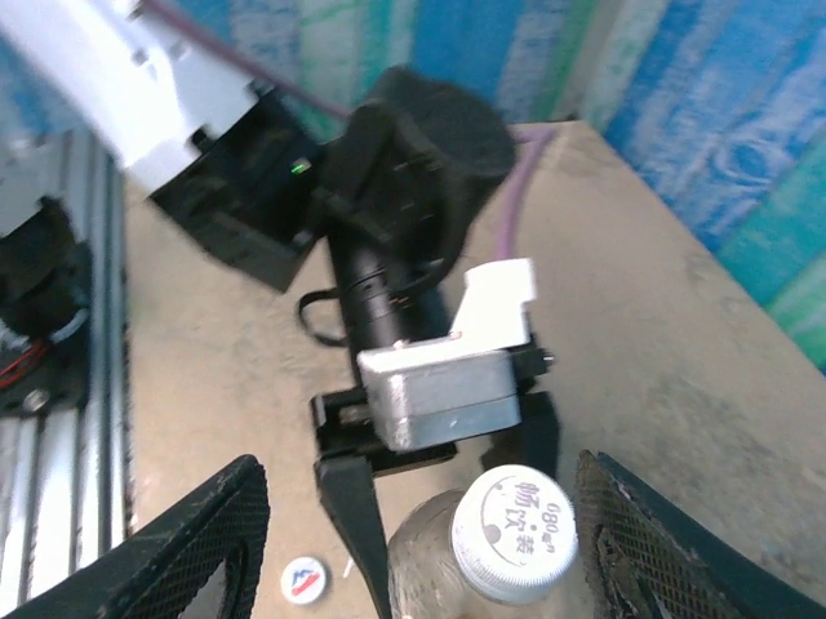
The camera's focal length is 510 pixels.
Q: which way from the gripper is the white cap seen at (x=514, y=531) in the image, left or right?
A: Right.
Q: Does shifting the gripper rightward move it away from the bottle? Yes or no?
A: No.
